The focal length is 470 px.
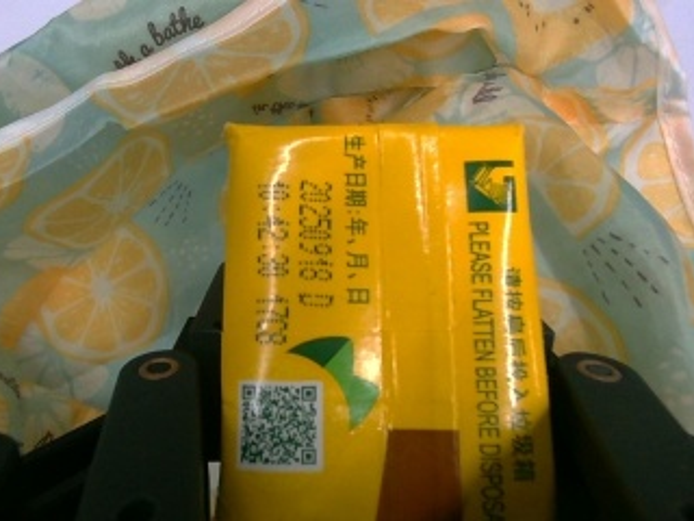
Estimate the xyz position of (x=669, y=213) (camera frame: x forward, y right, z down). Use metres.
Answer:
(0.151, 0.097, -0.014)

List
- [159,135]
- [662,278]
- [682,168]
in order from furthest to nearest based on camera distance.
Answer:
[682,168] → [159,135] → [662,278]

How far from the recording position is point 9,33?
0.569 ft

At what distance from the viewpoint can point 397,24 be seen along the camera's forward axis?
112mm

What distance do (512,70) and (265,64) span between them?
7.2 cm

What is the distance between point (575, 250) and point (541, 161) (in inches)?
0.90

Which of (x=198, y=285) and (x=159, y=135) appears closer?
(x=159, y=135)

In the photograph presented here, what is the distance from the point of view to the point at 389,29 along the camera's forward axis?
112 millimetres

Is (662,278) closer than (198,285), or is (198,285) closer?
(662,278)

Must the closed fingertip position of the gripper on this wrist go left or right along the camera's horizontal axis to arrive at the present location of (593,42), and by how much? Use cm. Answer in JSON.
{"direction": "right", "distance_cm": 7.2}

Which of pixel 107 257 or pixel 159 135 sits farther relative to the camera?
pixel 107 257

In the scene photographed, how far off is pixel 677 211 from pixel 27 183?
17.7cm

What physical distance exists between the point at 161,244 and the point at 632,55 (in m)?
0.155

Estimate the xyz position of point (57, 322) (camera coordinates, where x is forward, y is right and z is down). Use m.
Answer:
(0.153, -0.099, 0.021)

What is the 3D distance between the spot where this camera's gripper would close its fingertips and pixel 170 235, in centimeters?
7.8

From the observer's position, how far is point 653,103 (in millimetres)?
145

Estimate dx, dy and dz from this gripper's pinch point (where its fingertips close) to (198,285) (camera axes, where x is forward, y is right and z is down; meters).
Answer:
(0.044, -0.051, 0.001)

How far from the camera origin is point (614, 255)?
104 mm

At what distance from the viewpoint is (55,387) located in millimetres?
145

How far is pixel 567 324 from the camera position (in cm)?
11.1

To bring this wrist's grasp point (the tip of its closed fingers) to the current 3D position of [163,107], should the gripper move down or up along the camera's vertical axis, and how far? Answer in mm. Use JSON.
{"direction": "up", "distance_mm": 41}

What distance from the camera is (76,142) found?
3.87 inches

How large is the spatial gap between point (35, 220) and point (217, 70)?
0.199 feet

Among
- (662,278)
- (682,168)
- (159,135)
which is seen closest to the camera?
(662,278)

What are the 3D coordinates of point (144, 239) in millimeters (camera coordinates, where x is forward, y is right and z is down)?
(157, -70, -7)

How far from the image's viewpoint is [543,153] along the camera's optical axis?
11.6cm
